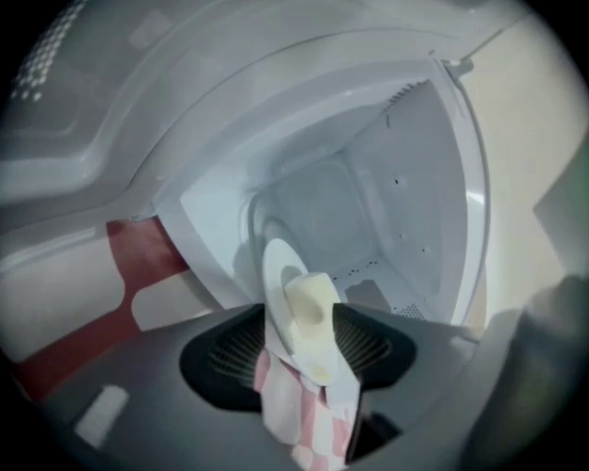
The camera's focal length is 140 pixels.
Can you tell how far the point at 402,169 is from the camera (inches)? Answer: 5.4
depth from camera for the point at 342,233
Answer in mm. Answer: 349
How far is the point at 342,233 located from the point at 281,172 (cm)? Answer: 20.7
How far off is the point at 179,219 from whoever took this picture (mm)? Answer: 83
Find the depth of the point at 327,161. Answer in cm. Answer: 28.8
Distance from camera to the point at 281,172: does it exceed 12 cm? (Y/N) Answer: Y
